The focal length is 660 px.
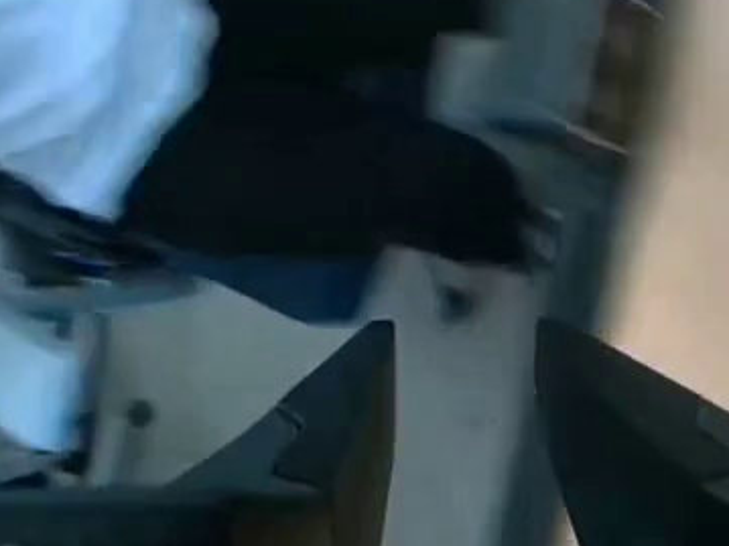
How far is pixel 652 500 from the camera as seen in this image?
6.6 cm

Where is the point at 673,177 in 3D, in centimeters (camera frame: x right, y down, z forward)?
(9.6, -3.0, 19.9)

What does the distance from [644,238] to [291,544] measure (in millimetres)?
189

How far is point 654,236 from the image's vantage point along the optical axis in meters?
0.203

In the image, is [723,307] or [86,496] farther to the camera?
[723,307]

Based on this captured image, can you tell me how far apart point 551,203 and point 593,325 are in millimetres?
43

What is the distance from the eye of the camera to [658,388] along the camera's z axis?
75 millimetres

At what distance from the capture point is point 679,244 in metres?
0.199

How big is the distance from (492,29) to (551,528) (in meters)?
0.170

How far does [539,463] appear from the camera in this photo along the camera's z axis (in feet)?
0.764

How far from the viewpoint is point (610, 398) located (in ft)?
0.244

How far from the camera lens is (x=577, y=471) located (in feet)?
0.281

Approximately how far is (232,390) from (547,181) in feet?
4.728

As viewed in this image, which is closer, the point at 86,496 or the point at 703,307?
the point at 86,496

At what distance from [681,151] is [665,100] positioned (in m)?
0.017

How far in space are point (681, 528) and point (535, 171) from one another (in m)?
0.173

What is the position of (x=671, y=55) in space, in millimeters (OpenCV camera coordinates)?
(96, -68, 197)

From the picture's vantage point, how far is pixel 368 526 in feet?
0.250

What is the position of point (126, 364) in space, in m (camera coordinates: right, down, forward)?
(-0.650, 0.248, 1.861)

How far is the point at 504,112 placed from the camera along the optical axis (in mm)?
172
